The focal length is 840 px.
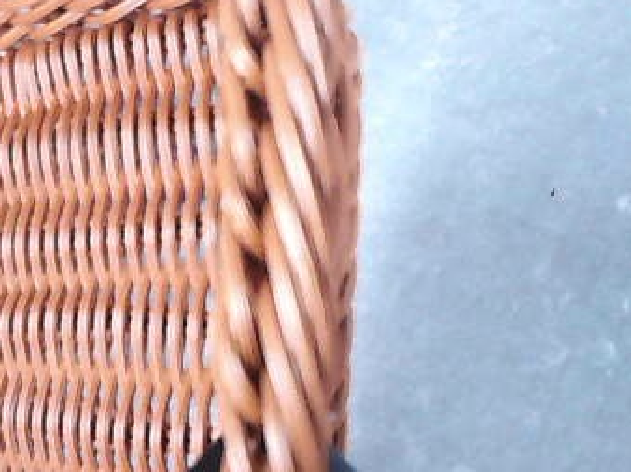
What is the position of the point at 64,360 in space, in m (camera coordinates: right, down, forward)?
(-0.061, 0.030, 0.200)

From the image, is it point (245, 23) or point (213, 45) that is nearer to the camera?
point (245, 23)

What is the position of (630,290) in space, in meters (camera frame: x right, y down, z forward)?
(0.167, 0.029, 0.454)

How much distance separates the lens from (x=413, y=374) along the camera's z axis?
45.2cm

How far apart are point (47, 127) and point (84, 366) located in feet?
0.221

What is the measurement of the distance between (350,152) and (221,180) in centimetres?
2.6

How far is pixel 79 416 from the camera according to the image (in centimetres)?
19.4

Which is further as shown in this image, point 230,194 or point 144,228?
point 144,228

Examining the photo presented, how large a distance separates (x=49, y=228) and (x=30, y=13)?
0.178ft

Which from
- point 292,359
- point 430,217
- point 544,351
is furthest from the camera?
point 430,217

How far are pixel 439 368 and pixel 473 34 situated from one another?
0.227 metres

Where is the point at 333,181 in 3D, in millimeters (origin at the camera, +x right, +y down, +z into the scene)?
(2, -7, 103)

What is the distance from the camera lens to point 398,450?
0.434 m

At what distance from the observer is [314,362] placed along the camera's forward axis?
97 millimetres

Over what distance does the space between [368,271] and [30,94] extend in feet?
0.934

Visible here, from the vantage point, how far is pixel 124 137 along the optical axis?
209 millimetres

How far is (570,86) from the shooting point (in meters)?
0.521

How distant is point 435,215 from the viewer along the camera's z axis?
0.495 m

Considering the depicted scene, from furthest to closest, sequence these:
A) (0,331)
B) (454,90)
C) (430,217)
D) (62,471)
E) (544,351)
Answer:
(454,90)
(430,217)
(544,351)
(0,331)
(62,471)

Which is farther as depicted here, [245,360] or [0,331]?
[0,331]

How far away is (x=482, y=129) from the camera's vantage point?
516mm

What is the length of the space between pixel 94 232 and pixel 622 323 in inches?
12.78

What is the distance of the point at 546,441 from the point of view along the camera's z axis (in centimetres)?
42.3
